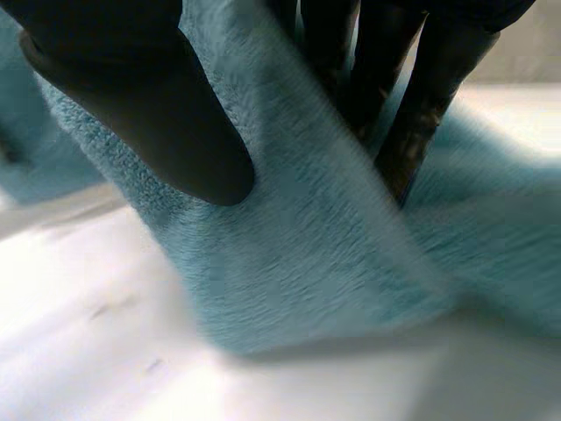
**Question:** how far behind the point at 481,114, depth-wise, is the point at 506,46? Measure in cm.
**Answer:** 8.6

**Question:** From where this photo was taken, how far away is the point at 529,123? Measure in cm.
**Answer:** 40.5

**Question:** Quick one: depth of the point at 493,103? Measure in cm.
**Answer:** 52.0

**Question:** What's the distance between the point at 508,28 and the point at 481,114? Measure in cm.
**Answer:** 19.7

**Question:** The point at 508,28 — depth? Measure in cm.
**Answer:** 54.9

